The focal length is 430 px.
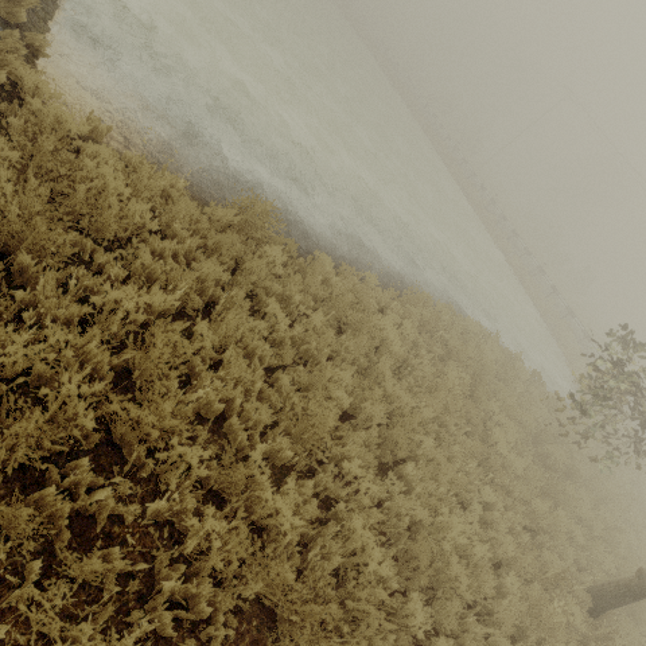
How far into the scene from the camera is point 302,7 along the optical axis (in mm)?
33353

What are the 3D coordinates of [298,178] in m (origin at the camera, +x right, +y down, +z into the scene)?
(-0.64, -3.81, 11.50)

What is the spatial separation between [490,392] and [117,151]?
965 centimetres

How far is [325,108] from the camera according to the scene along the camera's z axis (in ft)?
63.6

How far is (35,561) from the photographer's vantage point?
301 cm

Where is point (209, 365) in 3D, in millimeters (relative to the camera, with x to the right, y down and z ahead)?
(-1414, 537, 5386)

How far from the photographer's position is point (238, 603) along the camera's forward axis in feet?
12.9

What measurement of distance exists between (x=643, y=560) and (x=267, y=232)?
13.8 meters

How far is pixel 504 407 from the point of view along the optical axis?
34.8 feet

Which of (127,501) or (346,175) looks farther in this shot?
(346,175)

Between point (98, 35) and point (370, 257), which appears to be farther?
point (370, 257)

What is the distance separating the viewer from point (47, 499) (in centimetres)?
320

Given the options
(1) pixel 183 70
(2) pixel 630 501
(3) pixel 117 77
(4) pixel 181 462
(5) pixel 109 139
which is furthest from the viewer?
(2) pixel 630 501

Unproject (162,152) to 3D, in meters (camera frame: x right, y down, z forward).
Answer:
(-2.75, -2.91, 7.51)

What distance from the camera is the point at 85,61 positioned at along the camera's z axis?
24.9 ft

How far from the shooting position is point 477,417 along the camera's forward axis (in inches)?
384

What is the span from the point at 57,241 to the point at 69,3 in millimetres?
6842

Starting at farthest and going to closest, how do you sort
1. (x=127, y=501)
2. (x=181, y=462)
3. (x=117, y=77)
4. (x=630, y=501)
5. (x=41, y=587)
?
(x=630, y=501), (x=117, y=77), (x=181, y=462), (x=127, y=501), (x=41, y=587)

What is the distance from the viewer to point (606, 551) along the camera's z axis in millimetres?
10263

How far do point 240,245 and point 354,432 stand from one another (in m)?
3.35

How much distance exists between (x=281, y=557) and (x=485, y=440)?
682 centimetres

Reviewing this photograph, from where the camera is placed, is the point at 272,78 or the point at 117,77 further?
the point at 272,78

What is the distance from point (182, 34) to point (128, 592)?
13.6m
